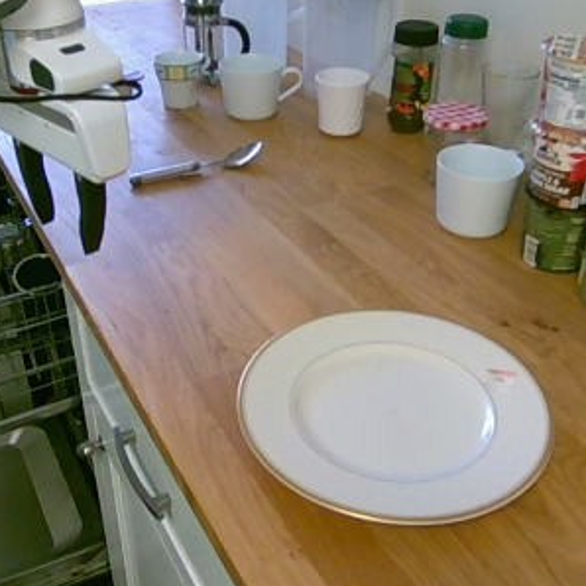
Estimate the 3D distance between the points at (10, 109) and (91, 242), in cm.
15.0
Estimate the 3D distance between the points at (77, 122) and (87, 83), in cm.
3.3
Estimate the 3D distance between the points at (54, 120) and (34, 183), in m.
0.121
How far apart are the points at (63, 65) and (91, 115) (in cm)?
4.4
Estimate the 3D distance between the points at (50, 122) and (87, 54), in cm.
8.0
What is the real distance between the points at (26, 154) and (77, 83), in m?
0.171
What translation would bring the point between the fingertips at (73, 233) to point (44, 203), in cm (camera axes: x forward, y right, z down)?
0.9, -3.3, -3.1
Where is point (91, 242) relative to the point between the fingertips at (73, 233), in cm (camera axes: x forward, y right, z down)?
-4.0, 2.8, 1.2
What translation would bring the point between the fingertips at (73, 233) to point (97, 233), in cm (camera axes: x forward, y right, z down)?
-4.1, 3.4, 0.2
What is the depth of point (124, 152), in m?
0.660
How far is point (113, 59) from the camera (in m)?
0.637
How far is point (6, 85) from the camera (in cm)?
71.8
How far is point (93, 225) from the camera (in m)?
0.727
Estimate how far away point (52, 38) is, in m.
0.631
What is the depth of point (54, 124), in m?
0.674
